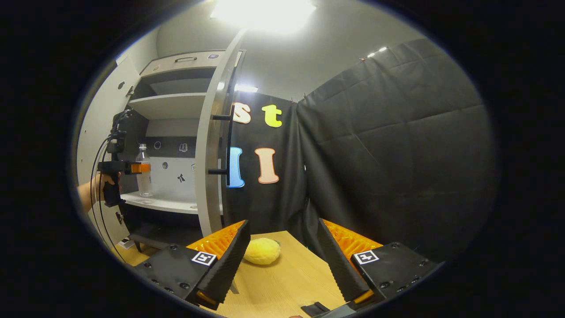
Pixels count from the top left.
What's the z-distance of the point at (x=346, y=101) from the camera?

30.5 inches

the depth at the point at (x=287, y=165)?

44.3 inches

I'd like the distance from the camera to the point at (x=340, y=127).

32.8 inches

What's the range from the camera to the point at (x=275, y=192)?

41.4 inches

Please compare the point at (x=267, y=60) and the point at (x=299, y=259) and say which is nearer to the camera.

the point at (x=299, y=259)

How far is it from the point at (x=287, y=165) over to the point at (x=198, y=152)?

37.8 inches

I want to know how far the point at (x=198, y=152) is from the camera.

7.1 inches

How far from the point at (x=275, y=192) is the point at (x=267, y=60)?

69.7 inches

